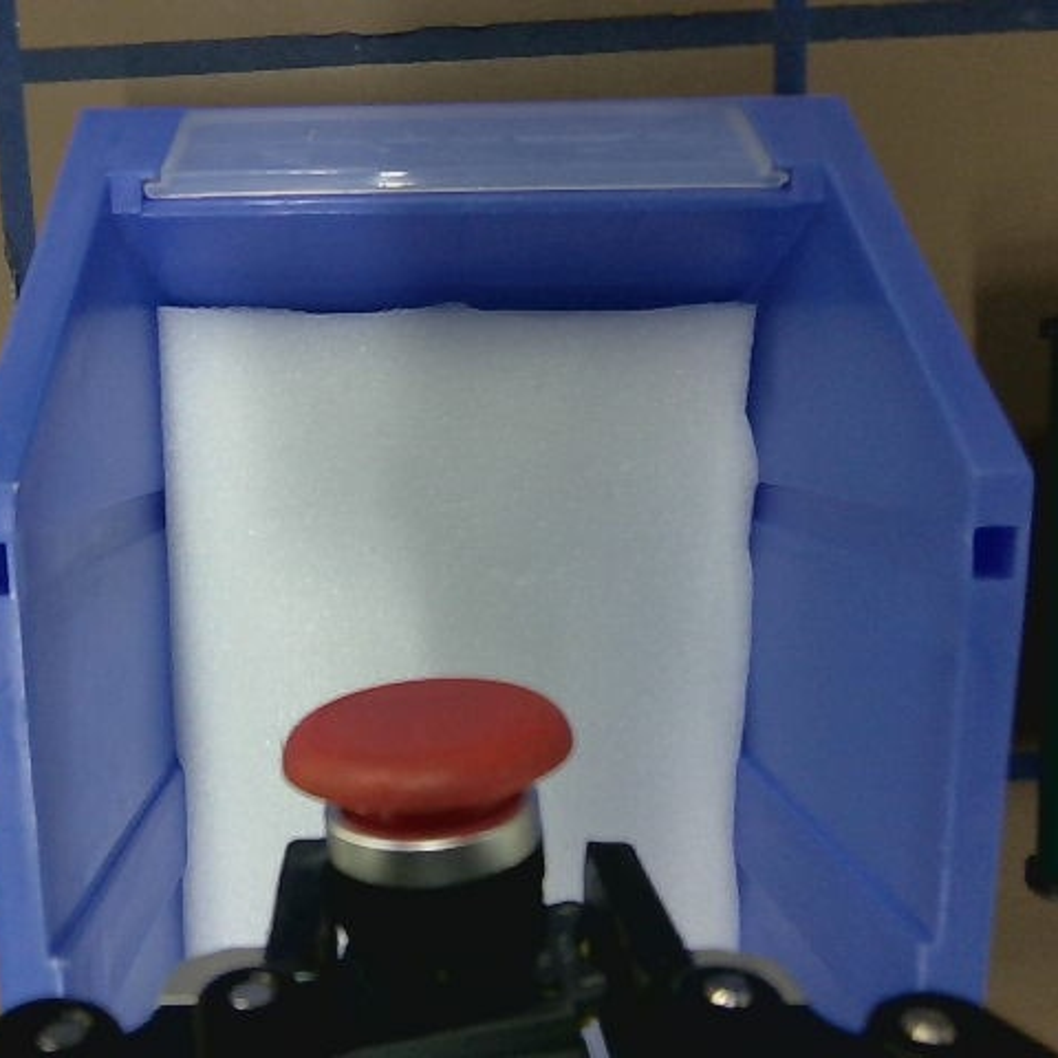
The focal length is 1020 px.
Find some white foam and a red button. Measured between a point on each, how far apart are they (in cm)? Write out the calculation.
White foam: at (426, 490), depth ≈ 30.0 cm
Red button: at (422, 754), depth ≈ 13.1 cm
Offset across the image ≈ 4.1 cm
Depth offset = 30.0 - 13.1 = 16.9 cm
Straight-line distance = √(offset across the image² + depth offset²) = √(4.1² + 16.9²) = 17.4 cm
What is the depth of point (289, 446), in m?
0.298
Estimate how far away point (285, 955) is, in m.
0.121
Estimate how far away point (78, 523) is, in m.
0.231
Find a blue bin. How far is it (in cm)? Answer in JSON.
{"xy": [891, 512], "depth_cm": 22.0}
